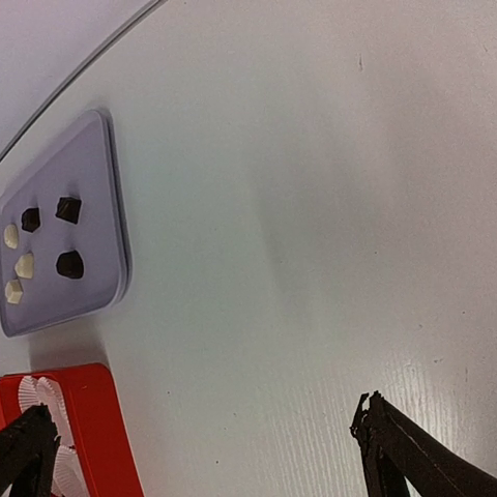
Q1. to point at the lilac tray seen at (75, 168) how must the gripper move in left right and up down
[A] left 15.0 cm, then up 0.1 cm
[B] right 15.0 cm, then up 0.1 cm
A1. [A] left 15.0 cm, then up 0.1 cm

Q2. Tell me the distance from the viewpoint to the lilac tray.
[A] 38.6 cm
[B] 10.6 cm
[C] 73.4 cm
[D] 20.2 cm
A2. [A] 38.6 cm

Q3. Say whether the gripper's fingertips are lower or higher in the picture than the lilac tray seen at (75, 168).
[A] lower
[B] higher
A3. [A] lower

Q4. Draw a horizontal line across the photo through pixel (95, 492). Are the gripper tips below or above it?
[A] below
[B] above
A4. [B] above

